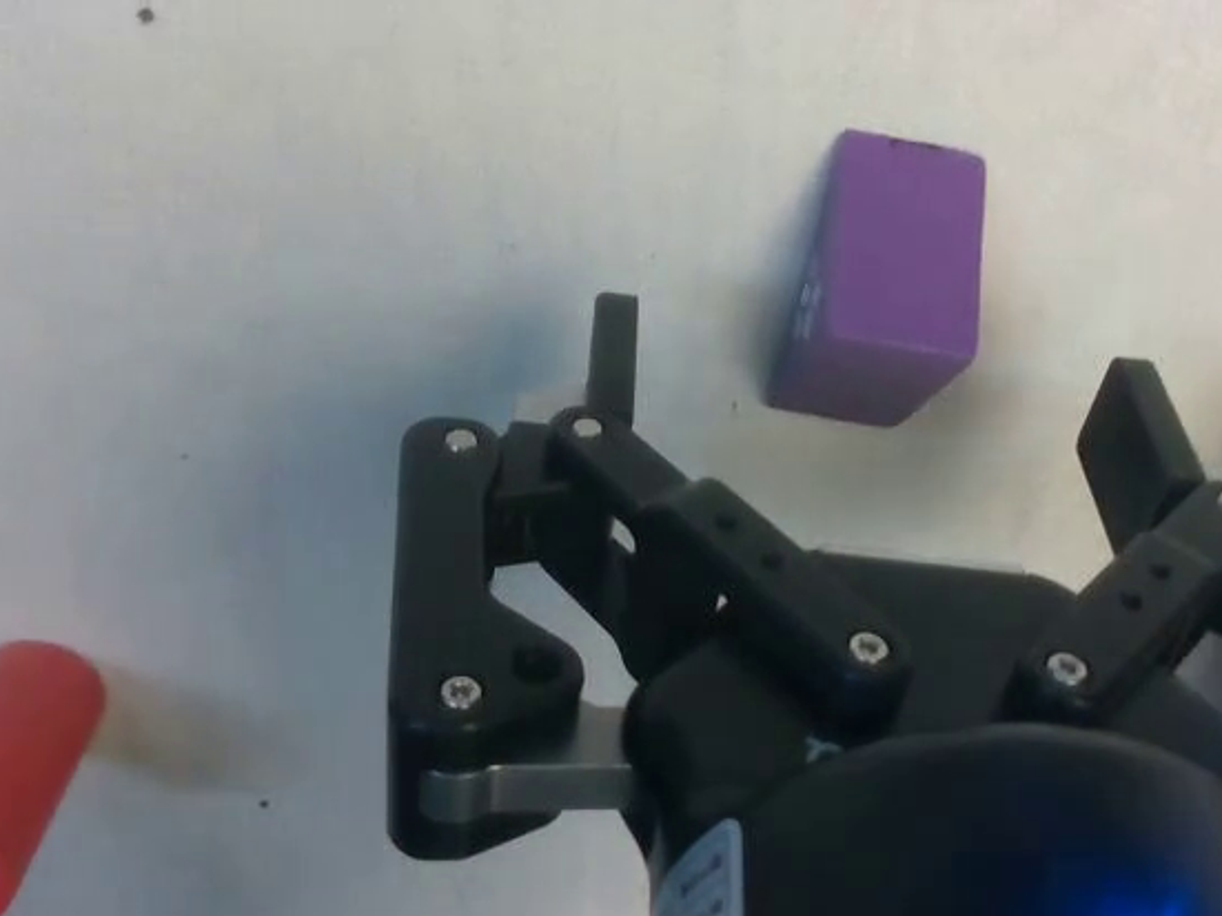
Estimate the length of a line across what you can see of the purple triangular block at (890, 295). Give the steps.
Physical span ~ 5.7 cm
Edges: (855, 422), (933, 145)
Span in the image = sqrt((933 - 855)**2 + (422 - 145)**2) = 288 px
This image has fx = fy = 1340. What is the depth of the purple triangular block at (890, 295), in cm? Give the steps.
Depth = focal length * physical span / span in the image = 1340 * 5.7 / 288 = 26.5 cm
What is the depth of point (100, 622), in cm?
30.4
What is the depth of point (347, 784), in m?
0.33
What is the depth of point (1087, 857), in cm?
10.9
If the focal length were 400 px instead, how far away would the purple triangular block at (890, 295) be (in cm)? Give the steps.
Depth = focal length * physical span / span in the image = 400 * 5.7 / 288 = 7.9 cm
